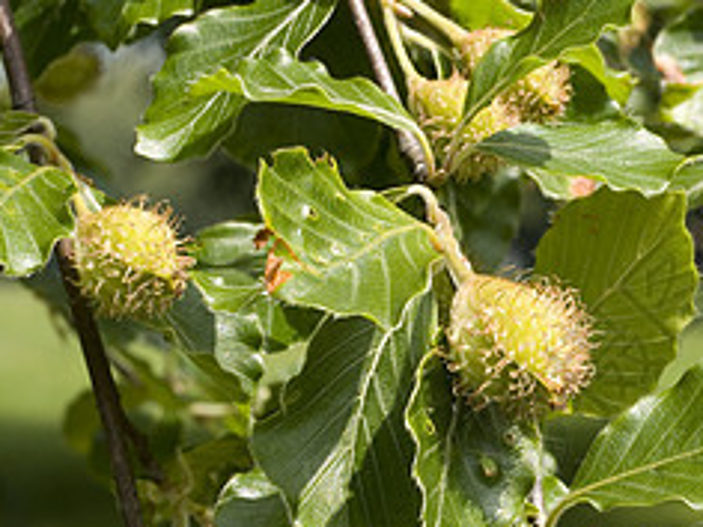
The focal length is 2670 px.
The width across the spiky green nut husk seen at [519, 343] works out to 2.4 cm.
